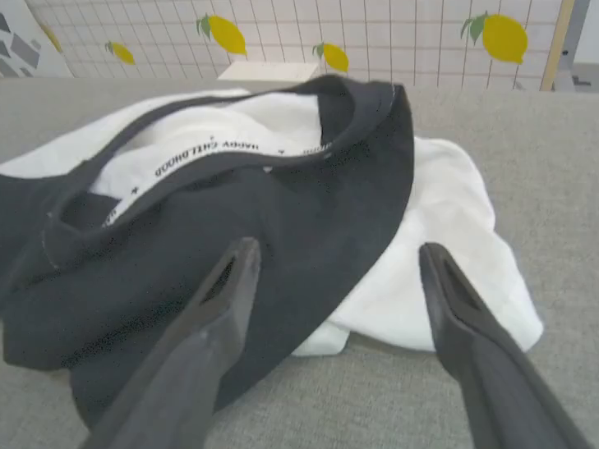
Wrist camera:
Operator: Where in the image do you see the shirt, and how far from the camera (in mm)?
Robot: <447, 199>, 200 millimetres
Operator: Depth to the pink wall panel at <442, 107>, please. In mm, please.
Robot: not in frame
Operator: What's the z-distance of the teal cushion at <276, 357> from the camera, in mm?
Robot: not in frame
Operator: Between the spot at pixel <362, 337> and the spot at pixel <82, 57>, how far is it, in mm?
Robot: 1293
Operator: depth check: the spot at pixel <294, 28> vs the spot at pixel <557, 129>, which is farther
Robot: spot at pixel <294, 28>
